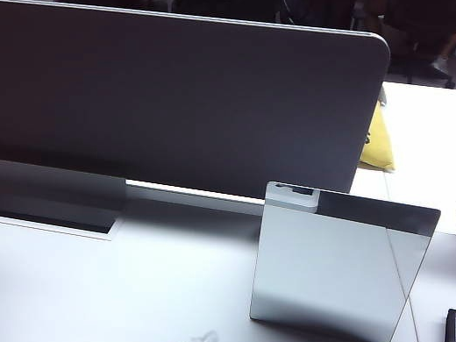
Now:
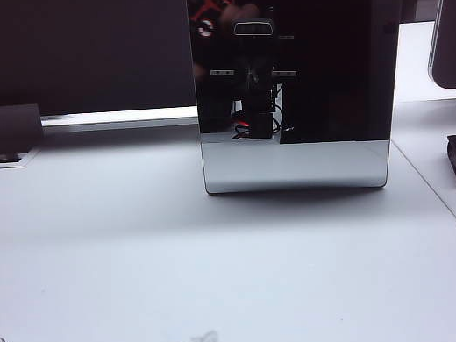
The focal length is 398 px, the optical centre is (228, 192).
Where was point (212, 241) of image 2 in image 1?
out of view
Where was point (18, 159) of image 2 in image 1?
[107, 229]
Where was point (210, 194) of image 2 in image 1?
[251, 319]
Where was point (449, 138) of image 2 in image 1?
[450, 311]
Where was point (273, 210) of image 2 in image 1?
out of view
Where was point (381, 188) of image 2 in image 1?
out of view
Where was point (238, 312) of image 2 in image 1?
out of view
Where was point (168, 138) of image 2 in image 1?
[226, 230]
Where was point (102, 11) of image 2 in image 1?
[192, 120]
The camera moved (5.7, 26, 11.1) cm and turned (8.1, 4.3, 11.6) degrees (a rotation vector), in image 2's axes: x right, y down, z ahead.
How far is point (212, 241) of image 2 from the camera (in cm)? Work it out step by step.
Same point in image 1: out of view, so can't triangulate
Estimated depth ≈ 37.7 cm
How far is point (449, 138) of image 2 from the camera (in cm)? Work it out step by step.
Same point in image 1: (450, 311)
Lens distortion: small
Without the rotation = (450, 311) rotated by (-8.1, -4.3, -11.6) degrees = (446, 323)
Disparity in y = 323 − 138 = 185 px
Pixels from centre = 323 − 192 = 131 px
Depth = (focal length × move down − pixels from centre × move ahead) ÷ disparity = (398 × 26 − 131 × 11.1) ÷ 185 = (10348 − 1454.1) ÷ 185 = 8893.9 ÷ 185 = 48.1 cm
